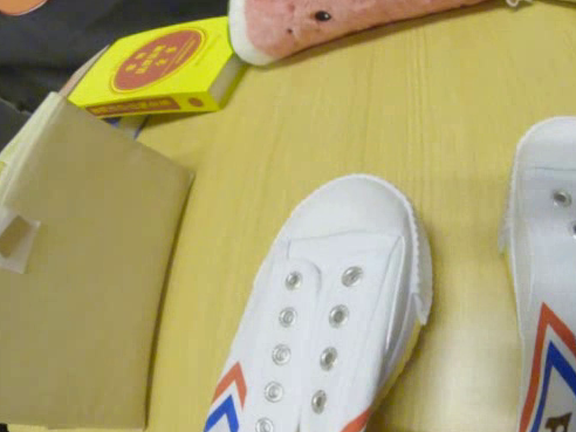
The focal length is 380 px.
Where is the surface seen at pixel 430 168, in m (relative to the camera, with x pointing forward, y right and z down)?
(0.219, 0.085, -0.037)

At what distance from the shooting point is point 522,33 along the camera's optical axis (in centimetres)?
24.1

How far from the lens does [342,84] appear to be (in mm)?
307

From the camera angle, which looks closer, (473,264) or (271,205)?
(473,264)

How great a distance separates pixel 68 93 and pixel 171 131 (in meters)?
0.268

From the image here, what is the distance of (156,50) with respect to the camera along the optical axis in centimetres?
43.9

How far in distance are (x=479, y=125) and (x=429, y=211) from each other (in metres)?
0.080

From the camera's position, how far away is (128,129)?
48.1 cm

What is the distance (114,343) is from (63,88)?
1.888 ft

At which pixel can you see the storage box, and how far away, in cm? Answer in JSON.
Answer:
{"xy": [64, 273], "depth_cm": 22.6}

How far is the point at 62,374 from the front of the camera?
0.658ft

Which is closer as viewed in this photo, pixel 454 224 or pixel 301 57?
pixel 454 224

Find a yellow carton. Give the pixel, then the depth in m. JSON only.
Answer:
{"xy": [159, 72], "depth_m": 0.410}

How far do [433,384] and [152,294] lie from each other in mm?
223

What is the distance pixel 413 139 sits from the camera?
0.778 ft

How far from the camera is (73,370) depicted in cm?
20.9

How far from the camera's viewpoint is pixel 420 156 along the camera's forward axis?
0.746 feet

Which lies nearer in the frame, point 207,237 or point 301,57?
point 207,237

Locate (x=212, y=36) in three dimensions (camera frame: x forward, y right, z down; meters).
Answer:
(0.415, -0.101, -0.263)
